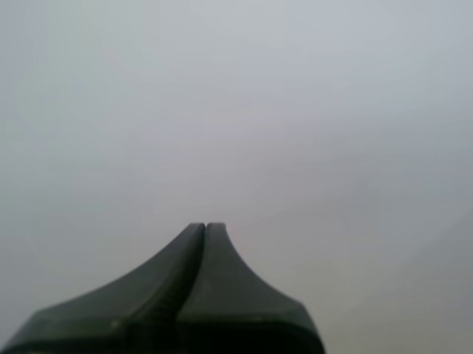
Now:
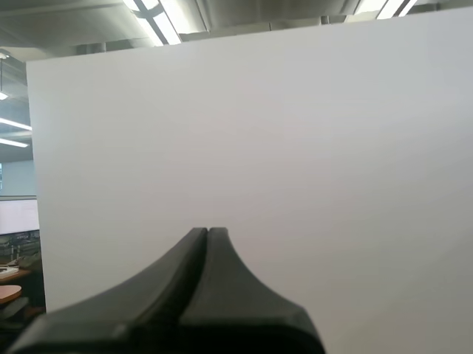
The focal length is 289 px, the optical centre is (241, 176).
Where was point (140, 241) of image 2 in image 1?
[51, 278]
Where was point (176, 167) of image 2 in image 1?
[84, 179]
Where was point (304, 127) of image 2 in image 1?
[264, 114]
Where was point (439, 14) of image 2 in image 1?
out of view
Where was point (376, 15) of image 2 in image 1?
out of view
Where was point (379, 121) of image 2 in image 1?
[365, 104]
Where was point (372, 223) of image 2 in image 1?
[347, 233]
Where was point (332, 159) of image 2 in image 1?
[302, 158]
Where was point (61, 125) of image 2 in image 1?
out of view
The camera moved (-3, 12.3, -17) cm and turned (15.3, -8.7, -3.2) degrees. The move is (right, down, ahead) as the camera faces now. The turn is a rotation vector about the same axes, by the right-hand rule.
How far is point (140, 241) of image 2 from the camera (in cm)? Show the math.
In image 1: (51, 278)
Lens distortion: small
Corrected for the turn = (51, 278) rotated by (-15.3, 8.7, 3.2) degrees = (81, 351)
Shift in y = 351 - 241 = 110 px
Pixels from centre = 351 - 176 = 175 px
Depth = (focal length * move down - pixels from centre * move ahead) / shift = (289 * 12.3 - 175 * (-17)) / 110 = (3554.7 - (-2975)) / 110 = 6529.7 / 110 = 59.4 cm
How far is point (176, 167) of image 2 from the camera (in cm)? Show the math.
In image 1: (84, 179)
Lens distortion: small
Corrected for the turn = (84, 179) rotated by (-15.3, 8.7, 3.2) degrees = (131, 248)
Shift in y = 248 - 167 = 81 px
Pixels from centre = 248 - 176 = 72 px
Depth = (focal length * move down - pixels from centre * move ahead) / shift = (289 * 12.3 - 72 * (-17)) / 81 = (3554.7 - (-1224)) / 81 = 4778.7 / 81 = 59.0 cm
